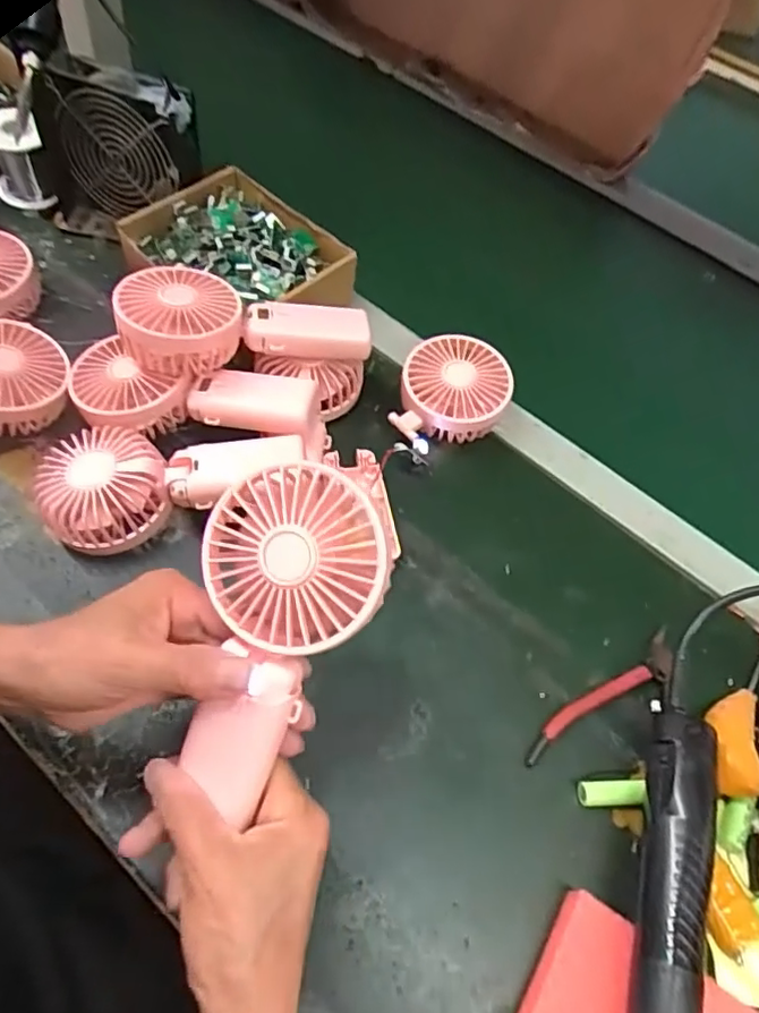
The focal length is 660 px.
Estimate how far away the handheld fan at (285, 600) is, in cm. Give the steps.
Edge pixels: (364, 481), (189, 775)
Physical span ≈ 16.6 cm
Apparent span = √((364 - 189)² + (775 - 481)²) = 342 px
Distance from the camera = focal length · physical span / apparent span = 660 · 16.6 / 342 = 32.0 cm
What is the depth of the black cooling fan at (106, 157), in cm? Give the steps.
Edge pixels: (115, 67), (115, 239)
Physical span ≈ 15.8 cm
Apparent span = 239 - 67 = 172 px
Distance from the camera = focal length · physical span / apparent span = 660 · 15.8 / 172 = 60.6 cm
